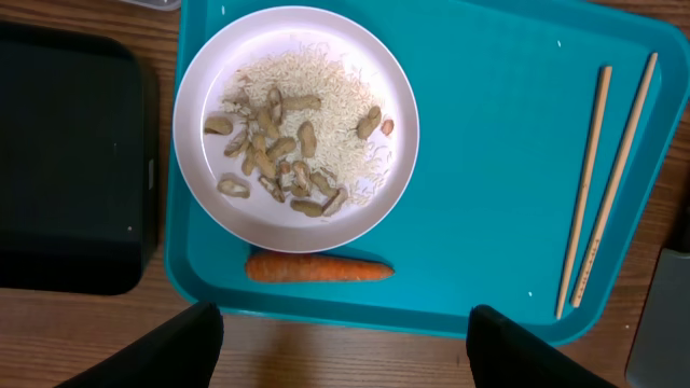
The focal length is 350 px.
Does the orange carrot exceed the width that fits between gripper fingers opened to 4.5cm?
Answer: no
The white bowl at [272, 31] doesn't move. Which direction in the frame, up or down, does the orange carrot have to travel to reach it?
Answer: up
